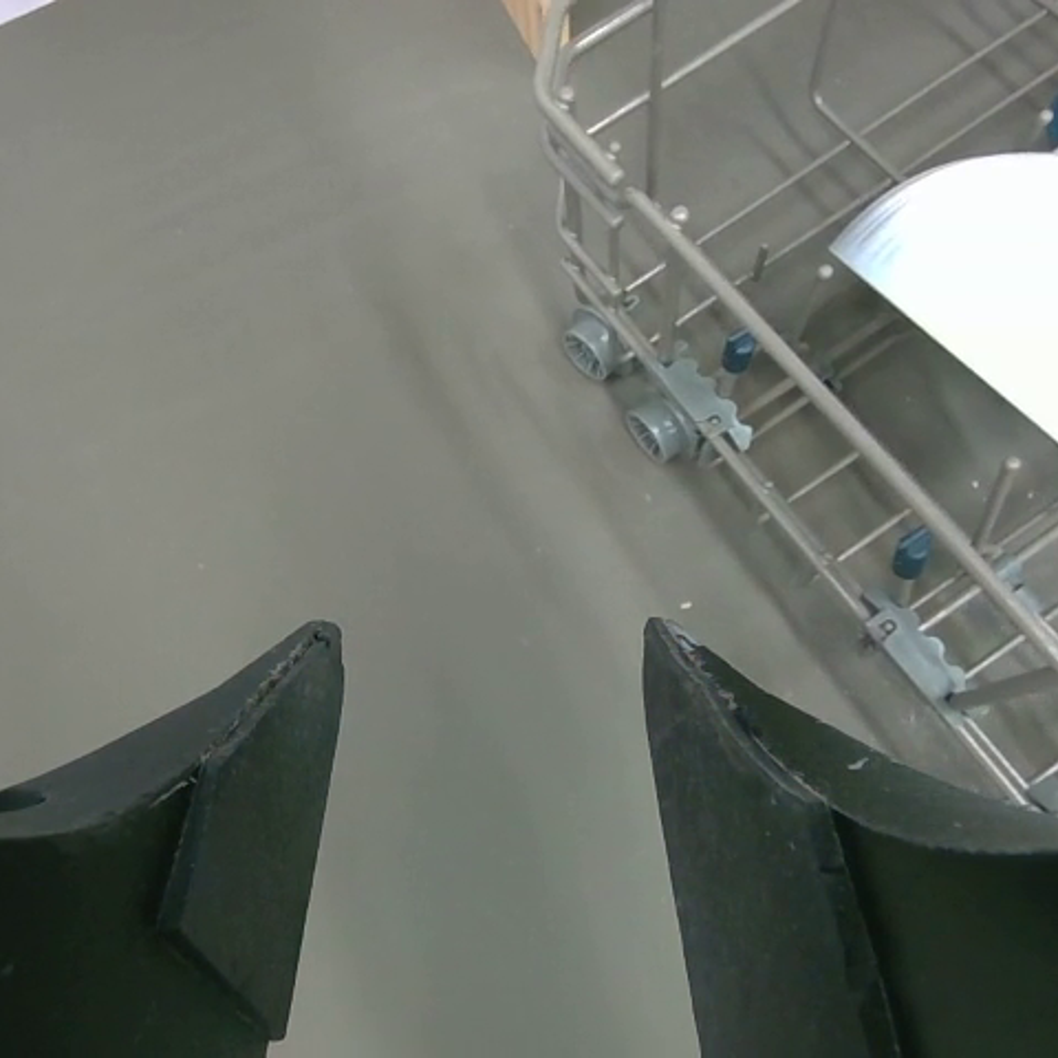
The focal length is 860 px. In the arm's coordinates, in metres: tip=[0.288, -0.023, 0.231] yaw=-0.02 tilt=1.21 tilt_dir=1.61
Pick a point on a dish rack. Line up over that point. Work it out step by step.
Dish rack: pixel (719, 133)
Spot straight below the gripper: (573, 749)
Error right in the image ~ 0.080 m
Error up in the image ~ 0.289 m
Image right, in the arm's axes = (cos(yaw), sin(yaw)) = (cos(-0.02), sin(-0.02)) = (1.000, -0.020)
Image up, in the arm's axes = (-sin(yaw), cos(yaw)) = (0.020, 1.000)
Move = error right * image right + error up * image up = 0.080 * (1.000, -0.020) + 0.289 * (0.020, 1.000) = (0.086, 0.287) m
New position = tip + move = (0.288, -0.023) + (0.086, 0.287) = (0.374, 0.264) m
Length of the move = sqrt(0.086**2 + 0.287**2) = 0.300 m
Already lined up (within 0.02 m)? 0.300 >= 0.02, so no
